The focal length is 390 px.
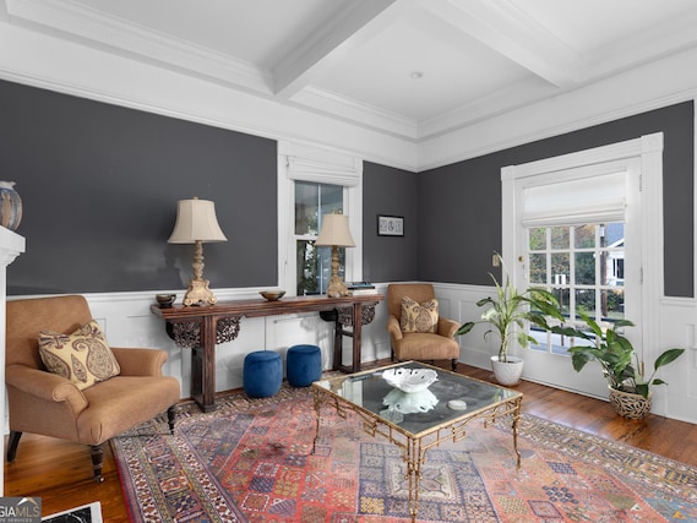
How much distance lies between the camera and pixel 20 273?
8.70ft

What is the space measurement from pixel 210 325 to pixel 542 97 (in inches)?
138

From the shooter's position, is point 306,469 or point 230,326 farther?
point 230,326

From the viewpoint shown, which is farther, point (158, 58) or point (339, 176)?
point (339, 176)

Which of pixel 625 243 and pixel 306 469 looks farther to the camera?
pixel 625 243

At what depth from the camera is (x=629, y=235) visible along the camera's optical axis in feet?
10.2

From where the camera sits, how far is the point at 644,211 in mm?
3012

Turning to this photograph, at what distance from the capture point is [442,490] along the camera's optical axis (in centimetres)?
196

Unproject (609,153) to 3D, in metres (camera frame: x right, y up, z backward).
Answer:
(2.18, 0.90, -3.20)

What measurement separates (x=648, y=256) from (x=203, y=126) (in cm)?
380

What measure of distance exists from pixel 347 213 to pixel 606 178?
2.47 m

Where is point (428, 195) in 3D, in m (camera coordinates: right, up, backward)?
(1.00, 0.83, -4.86)

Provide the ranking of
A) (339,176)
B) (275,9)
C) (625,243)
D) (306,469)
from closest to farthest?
(306,469) → (275,9) → (625,243) → (339,176)

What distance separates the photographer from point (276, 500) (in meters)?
1.89

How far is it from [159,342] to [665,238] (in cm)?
404

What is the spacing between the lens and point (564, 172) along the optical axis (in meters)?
3.52

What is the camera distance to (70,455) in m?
2.32

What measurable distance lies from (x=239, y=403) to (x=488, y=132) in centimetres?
358

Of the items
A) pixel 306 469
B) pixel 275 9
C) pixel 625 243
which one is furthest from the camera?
pixel 625 243

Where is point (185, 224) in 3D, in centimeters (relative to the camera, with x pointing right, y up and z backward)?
(-123, 28, -295)

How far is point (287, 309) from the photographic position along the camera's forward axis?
3.35m

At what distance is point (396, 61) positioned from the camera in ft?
10.8

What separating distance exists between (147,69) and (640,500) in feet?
13.8
